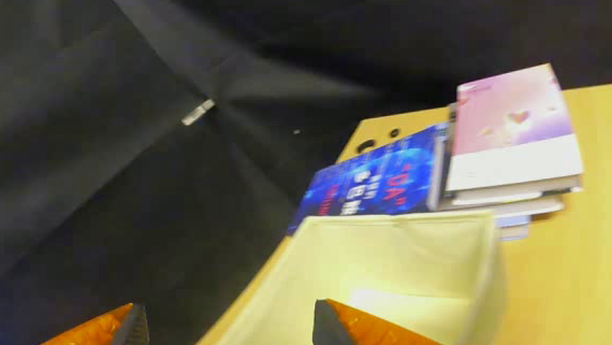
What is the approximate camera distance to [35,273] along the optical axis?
636mm

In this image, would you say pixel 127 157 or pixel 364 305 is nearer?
pixel 364 305

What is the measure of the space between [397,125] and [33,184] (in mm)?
880

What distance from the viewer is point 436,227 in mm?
301

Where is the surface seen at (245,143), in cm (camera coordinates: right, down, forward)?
(-17.5, -9.7, 101.4)

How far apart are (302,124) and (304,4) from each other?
15.38 inches

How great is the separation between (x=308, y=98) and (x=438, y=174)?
20.43 inches

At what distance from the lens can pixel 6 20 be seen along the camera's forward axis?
2.076ft

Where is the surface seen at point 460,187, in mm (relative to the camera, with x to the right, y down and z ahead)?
(181, 20, 384)

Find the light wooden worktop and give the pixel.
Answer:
(595, 291)

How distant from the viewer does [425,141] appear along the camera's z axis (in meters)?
0.53

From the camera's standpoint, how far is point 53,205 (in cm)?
69.1

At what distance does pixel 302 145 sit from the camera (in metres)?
1.02

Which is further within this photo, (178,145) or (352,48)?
(178,145)

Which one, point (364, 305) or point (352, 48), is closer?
point (364, 305)

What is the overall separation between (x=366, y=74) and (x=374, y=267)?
0.53 meters

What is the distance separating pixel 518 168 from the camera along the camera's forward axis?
1.156 ft

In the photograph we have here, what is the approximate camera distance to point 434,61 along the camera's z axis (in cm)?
65.5
